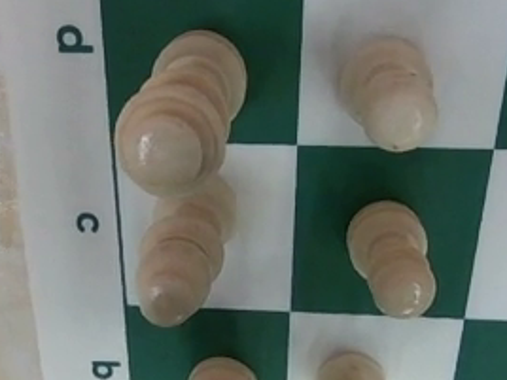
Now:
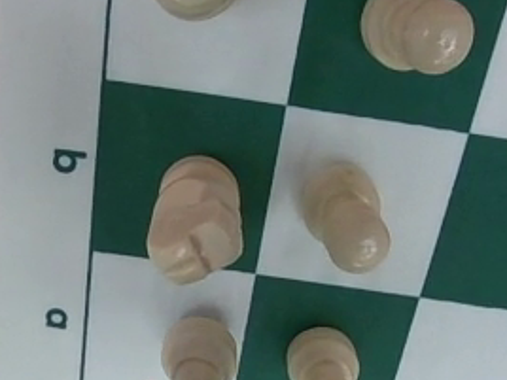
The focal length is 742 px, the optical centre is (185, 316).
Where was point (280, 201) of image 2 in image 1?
out of view
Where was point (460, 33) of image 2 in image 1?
[422, 286]
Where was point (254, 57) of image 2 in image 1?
[254, 275]
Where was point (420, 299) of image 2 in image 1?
out of view
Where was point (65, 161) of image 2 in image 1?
[103, 368]
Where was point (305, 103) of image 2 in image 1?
[307, 306]
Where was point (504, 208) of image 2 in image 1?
out of view
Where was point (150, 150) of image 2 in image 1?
[175, 354]
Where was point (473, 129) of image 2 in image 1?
[468, 312]
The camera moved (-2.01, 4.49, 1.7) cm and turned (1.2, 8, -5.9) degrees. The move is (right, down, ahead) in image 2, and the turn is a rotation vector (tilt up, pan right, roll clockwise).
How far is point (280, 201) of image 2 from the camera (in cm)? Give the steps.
In image 1: out of view, so can't triangulate
Depth by eye ≈ 15.6 cm
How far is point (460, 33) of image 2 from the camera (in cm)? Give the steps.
In image 1: (422, 286)
Lens distortion: small
With the camera's turn undone = (422, 286) rotated by (-1.2, -8, 5.9) degrees = (313, 321)
Shift in y = 321 - 33 = 288 px
Pixels from centre = 321 - 316 = 5 px
Depth = (focal length · move down - pixels from centre · move ahead) / shift = (742 · 4.49 - 5 · 1.7) / 288 = (3331.58 - 8.5) / 288 = 3323.08 / 288 = 11.5 cm
